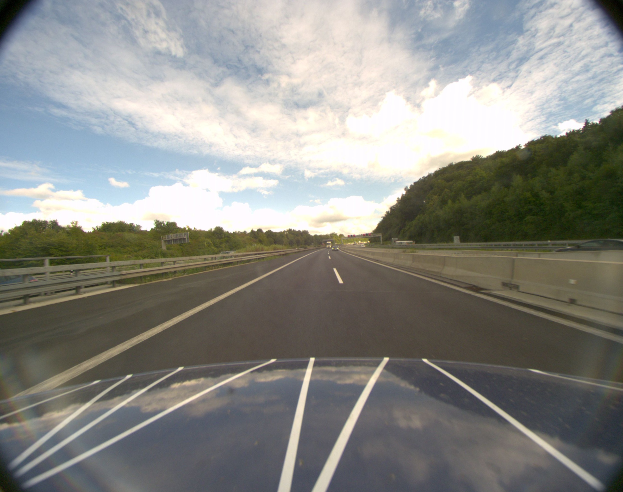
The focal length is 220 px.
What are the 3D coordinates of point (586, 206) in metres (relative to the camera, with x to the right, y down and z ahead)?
(39.52, -6.10, 31.64)

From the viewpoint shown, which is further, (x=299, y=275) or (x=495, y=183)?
(x=495, y=183)

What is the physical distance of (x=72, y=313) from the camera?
6001mm

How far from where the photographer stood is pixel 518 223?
43397 mm

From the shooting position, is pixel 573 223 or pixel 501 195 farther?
pixel 501 195

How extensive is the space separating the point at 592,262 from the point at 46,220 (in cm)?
6950

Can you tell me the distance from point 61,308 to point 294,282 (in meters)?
7.53

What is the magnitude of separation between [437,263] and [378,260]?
10.6m

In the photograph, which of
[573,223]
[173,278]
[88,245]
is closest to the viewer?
[173,278]

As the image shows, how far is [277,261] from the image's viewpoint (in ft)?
80.0

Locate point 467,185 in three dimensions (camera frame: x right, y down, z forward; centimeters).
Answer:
(4996, -2032, 7044)

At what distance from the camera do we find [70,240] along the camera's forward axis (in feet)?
74.1

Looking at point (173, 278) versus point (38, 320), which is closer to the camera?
point (38, 320)

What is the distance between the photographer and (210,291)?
27.8 ft

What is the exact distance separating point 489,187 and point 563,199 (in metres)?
36.0

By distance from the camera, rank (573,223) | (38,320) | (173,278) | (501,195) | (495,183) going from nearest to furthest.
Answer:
(38,320)
(173,278)
(573,223)
(501,195)
(495,183)

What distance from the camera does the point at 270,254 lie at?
98.3 feet

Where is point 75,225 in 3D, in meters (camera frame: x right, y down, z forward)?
(-52.36, -5.06, 48.19)

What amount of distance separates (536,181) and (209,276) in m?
59.7

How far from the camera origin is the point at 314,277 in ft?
37.4

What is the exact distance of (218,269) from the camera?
17127 mm

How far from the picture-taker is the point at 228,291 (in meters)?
8.44

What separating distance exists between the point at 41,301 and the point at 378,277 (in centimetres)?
1286
